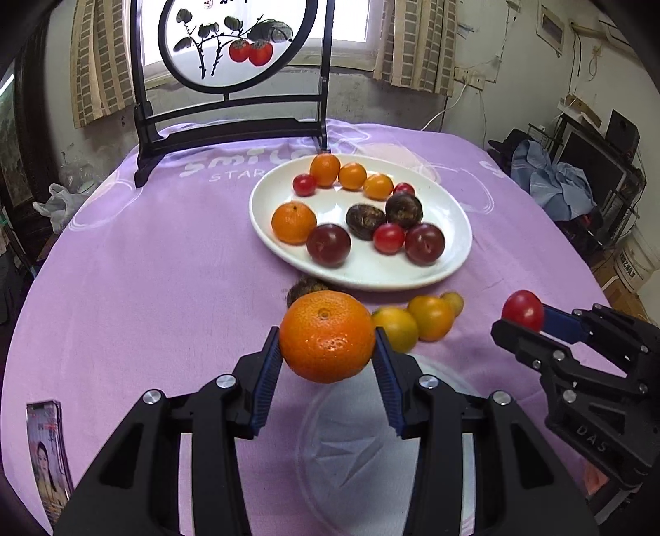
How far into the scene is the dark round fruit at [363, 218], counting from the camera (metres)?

Approx. 0.253 m.

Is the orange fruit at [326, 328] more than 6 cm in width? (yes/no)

No.

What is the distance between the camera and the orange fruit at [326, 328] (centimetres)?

Approx. 10.0 cm.

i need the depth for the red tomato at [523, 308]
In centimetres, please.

Approx. 11.4 cm.

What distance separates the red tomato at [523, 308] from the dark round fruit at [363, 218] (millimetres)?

Approx. 176 mm.

